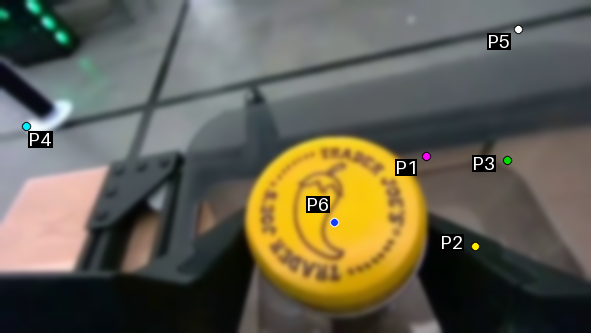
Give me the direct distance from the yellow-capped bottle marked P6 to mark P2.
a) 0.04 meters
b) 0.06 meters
a) 0.04 meters
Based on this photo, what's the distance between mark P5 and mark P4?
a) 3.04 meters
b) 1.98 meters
a) 3.04 meters
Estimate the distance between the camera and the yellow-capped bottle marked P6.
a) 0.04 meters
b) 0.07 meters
b) 0.07 meters
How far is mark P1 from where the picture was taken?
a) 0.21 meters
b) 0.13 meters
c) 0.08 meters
a) 0.21 meters
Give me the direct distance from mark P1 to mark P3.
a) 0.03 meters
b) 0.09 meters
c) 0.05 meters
c) 0.05 meters
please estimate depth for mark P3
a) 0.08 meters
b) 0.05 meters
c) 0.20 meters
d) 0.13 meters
c) 0.20 meters
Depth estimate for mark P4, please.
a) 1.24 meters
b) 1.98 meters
b) 1.98 meters
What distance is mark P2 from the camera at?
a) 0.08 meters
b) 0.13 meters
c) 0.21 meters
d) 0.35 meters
a) 0.08 meters
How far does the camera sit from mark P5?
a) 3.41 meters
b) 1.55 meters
b) 1.55 meters
